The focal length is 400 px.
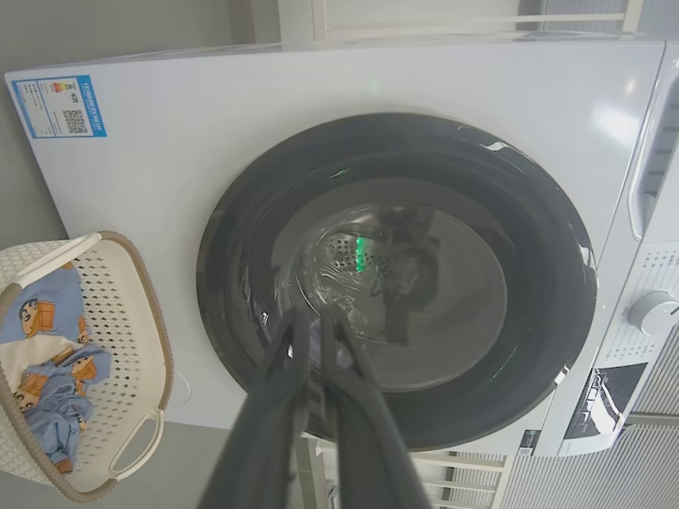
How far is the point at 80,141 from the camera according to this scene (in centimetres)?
46.4

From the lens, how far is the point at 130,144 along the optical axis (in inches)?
18.03

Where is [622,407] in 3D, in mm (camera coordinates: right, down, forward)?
(392, 212, 575)

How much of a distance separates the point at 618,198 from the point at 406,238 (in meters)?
0.226

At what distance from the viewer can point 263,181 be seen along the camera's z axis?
1.421 ft

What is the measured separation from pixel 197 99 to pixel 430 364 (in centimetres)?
45.5

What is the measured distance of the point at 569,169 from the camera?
416mm

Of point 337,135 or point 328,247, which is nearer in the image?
point 337,135

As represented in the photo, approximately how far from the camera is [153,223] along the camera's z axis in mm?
509

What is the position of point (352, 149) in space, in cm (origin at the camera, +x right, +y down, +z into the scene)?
(1.2, -10.5, 40.7)

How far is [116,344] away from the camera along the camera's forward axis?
1.900 ft

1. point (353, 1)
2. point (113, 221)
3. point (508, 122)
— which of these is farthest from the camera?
point (353, 1)

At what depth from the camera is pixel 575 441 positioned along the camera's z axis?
0.616 m

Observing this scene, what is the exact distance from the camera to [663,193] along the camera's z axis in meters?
0.420

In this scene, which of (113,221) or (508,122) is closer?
(508,122)

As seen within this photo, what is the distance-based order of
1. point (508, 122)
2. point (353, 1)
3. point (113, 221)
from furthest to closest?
point (353, 1), point (113, 221), point (508, 122)

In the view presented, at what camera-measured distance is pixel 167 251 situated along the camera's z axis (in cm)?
52.8

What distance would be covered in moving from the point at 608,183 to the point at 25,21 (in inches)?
27.81

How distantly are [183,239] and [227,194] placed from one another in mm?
111

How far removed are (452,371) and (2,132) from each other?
2.104ft

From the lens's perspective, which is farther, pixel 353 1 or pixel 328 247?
pixel 353 1

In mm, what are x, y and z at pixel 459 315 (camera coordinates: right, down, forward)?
(156, 80, 547)

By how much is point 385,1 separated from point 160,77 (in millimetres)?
783
